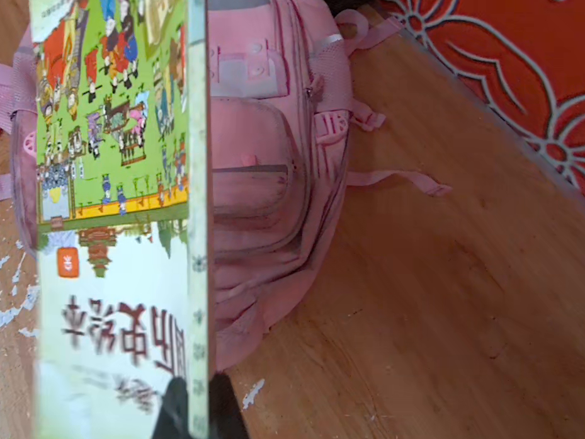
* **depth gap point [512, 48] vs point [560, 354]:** 2.9 inches
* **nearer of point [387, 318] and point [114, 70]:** Point [114, 70]
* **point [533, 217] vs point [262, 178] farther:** Point [533, 217]
